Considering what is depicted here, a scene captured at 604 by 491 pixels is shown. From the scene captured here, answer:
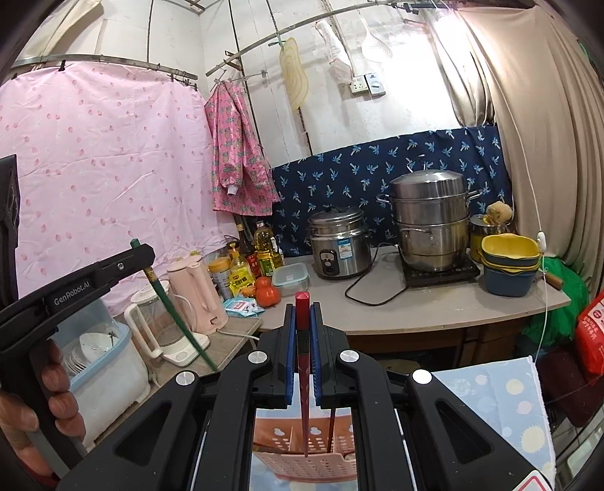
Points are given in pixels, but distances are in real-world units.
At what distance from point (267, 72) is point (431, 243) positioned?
4.116 ft

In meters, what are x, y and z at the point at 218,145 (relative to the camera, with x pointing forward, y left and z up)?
(0.994, 0.412, 0.527)

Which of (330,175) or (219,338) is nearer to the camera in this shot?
(219,338)

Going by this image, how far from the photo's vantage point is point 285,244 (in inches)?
53.12

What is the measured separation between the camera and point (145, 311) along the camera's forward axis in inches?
20.90

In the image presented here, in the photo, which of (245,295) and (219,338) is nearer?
(219,338)

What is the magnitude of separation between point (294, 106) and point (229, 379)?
1112mm

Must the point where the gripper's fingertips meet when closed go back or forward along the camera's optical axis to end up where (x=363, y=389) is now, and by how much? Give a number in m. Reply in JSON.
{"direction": "back", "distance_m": 0.071}

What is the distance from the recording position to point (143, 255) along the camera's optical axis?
0.15m

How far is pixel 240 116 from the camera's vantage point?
995 millimetres

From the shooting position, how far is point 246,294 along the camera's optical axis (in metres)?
0.91

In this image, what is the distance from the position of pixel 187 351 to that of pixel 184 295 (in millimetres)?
174

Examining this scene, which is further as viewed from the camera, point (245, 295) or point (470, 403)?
point (245, 295)

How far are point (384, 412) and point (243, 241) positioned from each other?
1072 millimetres

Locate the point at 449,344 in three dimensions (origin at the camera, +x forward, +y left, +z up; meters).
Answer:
(0.656, -0.508, -0.314)

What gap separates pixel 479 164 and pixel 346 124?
68.5 centimetres

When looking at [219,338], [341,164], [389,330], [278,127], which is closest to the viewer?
[389,330]

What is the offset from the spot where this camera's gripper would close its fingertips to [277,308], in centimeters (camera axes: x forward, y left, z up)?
(70.3, 9.6, -16.2)

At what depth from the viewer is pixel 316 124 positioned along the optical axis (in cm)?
110.3

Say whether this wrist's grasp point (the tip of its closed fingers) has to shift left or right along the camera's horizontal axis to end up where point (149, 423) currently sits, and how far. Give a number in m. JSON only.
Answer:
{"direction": "left", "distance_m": 0.045}

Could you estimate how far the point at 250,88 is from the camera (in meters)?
1.11

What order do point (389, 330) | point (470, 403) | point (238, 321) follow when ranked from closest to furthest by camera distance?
point (470, 403)
point (389, 330)
point (238, 321)

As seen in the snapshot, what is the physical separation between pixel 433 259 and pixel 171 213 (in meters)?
1.03

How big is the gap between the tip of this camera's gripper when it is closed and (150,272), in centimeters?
13.0

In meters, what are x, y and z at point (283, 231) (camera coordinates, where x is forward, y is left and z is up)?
(1.311, 0.113, 0.128)

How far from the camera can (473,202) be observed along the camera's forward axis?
0.82 m

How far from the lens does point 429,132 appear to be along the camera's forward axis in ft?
2.74
